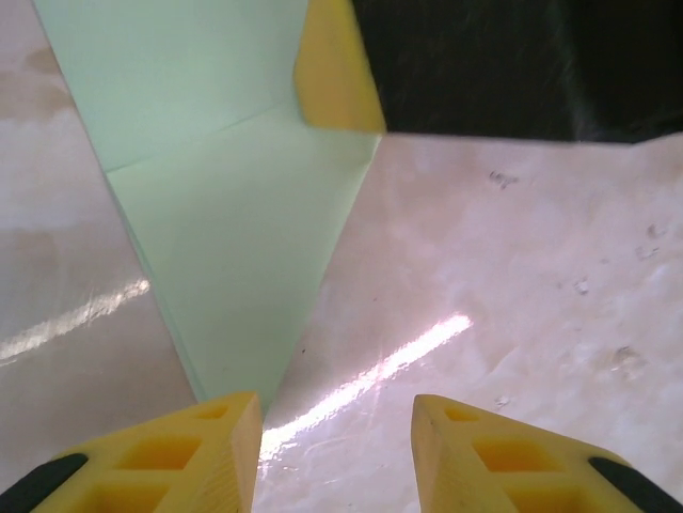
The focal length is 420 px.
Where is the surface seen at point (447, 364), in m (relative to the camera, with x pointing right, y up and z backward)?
(0.040, -0.037, -0.148)

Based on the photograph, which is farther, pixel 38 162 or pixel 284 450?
pixel 284 450

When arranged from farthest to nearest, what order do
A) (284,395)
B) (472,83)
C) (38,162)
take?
(284,395), (38,162), (472,83)

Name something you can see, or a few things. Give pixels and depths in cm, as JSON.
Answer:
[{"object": "paper plane", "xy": [228, 215], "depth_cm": 12.4}]

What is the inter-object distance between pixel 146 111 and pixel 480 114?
0.305ft

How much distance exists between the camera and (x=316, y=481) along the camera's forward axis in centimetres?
13.4

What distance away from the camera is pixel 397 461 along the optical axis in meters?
0.143

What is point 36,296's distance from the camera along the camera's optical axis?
109 mm

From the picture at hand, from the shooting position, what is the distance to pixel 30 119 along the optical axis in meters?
0.108

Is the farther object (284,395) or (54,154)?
(284,395)

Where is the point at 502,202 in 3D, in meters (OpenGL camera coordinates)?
(0.061, 0.021, -0.153)

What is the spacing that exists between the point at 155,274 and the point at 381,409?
0.275 feet

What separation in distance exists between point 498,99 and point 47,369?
0.124m

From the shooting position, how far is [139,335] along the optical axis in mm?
117

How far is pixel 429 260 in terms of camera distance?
0.144 meters

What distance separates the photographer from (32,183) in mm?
108

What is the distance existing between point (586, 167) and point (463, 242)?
64mm

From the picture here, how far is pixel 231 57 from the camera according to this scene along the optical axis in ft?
0.402
